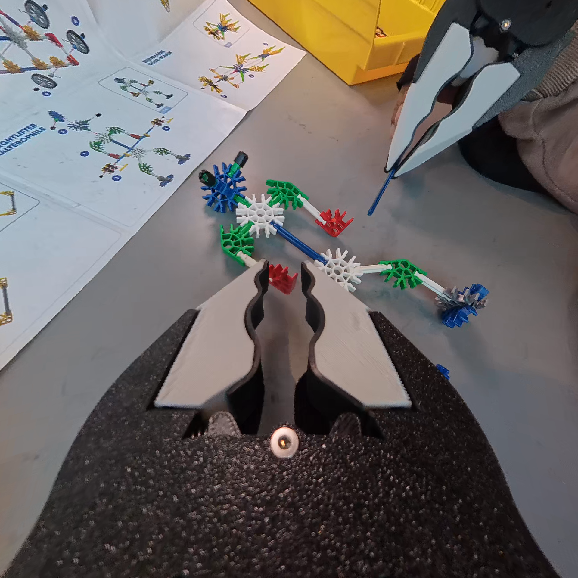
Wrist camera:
Ranking the red connector at x=283, y=278 and the surface at x=419, y=266 by depth, the farther comes out as the surface at x=419, y=266.
Ranking the yellow bin at x=344, y=37 and the white instruction sheet at x=94, y=125 by depth, the farther comes out as the yellow bin.
The rod at x=378, y=197 appears at a camera distance of 0.239 meters.
The distance from the camera to the surface at x=19, y=490 is 0.115 meters.
Of the surface at x=145, y=54 and the grey table at x=406, y=234, the shallower in depth is the grey table at x=406, y=234.
In this image, the depth of the surface at x=493, y=323 is roughly 0.207 meters.
The yellow bin at x=344, y=37 lies at a distance from the red connector at x=283, y=278 of about 0.344 meters.
The estimated depth of the surface at x=573, y=322 from the camera is 0.224 meters.
